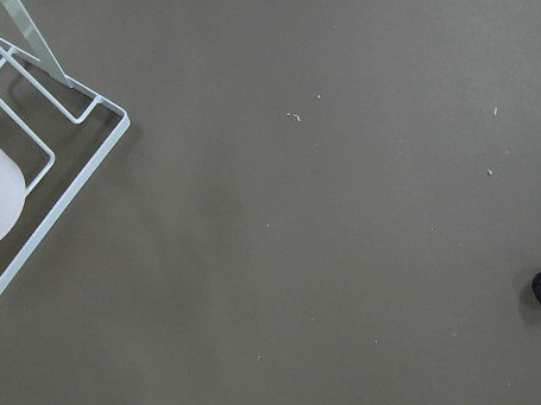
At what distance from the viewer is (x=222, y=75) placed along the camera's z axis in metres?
0.45

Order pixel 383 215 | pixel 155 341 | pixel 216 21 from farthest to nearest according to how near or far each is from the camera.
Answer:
pixel 216 21 > pixel 383 215 > pixel 155 341

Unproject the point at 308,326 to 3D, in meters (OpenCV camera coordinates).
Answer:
(0.027, 0.089, 0.392)

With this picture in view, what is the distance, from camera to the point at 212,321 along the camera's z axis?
391 millimetres

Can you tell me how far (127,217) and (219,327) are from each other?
0.10m

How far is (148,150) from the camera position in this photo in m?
0.43

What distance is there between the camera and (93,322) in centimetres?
38.8

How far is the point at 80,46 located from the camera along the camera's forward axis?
45.4 cm

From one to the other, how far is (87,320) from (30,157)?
130 mm

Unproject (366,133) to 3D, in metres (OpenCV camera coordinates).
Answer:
(0.077, -0.055, 0.441)

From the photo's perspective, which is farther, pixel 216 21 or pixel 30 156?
pixel 216 21

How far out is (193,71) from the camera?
452 mm

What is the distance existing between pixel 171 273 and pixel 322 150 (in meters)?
0.15

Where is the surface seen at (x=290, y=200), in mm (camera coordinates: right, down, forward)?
(15, -2, 421)

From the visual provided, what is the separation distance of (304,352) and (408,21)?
0.29 m

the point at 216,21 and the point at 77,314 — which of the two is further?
the point at 216,21

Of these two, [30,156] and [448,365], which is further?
[30,156]

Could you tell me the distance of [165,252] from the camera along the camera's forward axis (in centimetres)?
40.5

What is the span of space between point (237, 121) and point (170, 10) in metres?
0.12

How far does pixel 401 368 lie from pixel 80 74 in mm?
332

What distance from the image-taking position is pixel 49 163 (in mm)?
414

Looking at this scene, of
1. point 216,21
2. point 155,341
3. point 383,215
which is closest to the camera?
point 155,341

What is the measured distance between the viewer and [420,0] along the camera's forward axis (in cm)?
48.3
